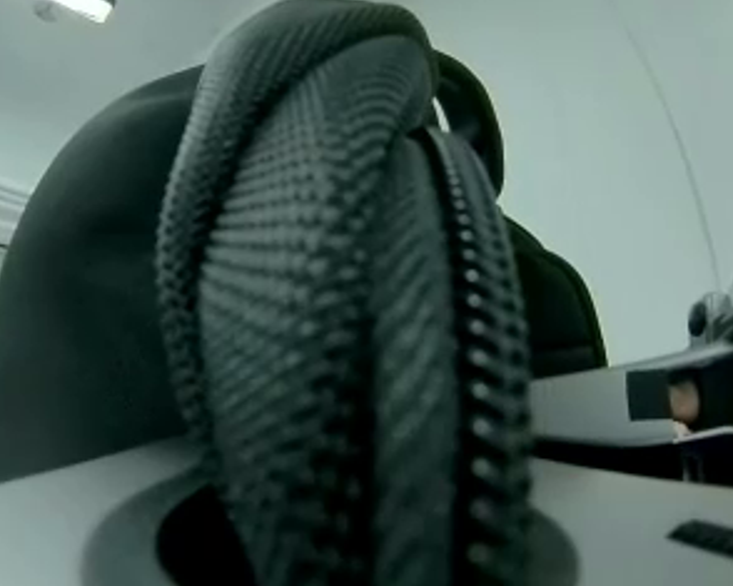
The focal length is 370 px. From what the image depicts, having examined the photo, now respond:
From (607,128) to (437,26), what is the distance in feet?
2.727

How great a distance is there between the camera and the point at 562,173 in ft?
3.439

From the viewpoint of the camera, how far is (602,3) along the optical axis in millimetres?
962

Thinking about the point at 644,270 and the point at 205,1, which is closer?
the point at 644,270

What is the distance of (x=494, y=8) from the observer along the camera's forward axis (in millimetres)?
1189

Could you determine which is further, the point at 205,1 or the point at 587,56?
the point at 205,1

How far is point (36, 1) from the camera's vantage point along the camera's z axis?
4.044 feet

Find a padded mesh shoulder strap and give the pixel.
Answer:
(342, 402)

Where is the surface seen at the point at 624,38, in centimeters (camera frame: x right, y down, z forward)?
(84.9, -75.6, 93.0)

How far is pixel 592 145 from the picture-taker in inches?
39.35

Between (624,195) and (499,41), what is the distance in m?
0.722

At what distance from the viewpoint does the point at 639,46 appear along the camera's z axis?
2.968 ft

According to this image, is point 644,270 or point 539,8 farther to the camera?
point 539,8

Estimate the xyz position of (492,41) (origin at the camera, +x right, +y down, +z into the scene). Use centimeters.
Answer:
(49.8, -90.9, 119.5)

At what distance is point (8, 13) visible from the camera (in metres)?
1.355

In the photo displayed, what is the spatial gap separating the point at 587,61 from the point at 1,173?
3287mm

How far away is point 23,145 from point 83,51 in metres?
0.822

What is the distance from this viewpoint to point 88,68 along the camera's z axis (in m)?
1.984
